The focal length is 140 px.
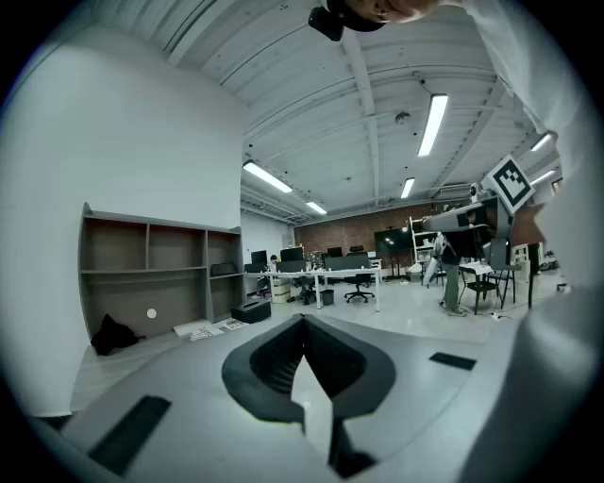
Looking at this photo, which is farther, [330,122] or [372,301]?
[372,301]

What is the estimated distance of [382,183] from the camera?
139.97 inches

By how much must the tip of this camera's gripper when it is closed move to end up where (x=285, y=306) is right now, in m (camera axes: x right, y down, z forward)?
(-0.371, 1.434, 3.080)

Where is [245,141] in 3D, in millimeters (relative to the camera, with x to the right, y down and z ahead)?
(-873, -1629, 1893)

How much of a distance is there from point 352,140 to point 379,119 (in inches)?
22.69

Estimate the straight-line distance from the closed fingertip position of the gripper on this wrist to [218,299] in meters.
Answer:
0.97

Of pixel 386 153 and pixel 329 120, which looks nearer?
pixel 329 120

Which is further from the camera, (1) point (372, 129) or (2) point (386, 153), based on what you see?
(2) point (386, 153)

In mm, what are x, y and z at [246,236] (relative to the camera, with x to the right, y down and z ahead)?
(-1786, -231, 4528)

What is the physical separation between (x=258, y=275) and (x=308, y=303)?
1.54m

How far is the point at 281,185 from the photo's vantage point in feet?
8.46

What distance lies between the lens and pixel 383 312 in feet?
7.04

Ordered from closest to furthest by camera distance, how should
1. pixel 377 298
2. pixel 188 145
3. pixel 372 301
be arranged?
pixel 188 145
pixel 377 298
pixel 372 301

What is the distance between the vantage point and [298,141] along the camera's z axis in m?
2.05

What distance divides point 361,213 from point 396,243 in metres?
1.74

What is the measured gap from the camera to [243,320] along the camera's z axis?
66.5cm

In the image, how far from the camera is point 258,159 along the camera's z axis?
7.886 feet

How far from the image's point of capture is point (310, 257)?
3.10m

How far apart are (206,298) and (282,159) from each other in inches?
104.10

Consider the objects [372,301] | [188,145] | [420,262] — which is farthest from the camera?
[420,262]

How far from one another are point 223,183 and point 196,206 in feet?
1.00

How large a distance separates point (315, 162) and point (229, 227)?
2.40 m

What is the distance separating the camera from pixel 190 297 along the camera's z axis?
0.69m

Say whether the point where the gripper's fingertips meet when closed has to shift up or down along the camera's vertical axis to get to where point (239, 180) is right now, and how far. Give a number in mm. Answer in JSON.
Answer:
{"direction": "up", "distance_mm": 606}

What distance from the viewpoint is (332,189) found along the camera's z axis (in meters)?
3.89

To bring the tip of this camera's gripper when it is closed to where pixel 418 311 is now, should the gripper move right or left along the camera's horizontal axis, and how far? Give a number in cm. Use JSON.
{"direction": "right", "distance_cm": 194.1}

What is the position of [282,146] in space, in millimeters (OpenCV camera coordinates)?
(-311, -1654, 2149)
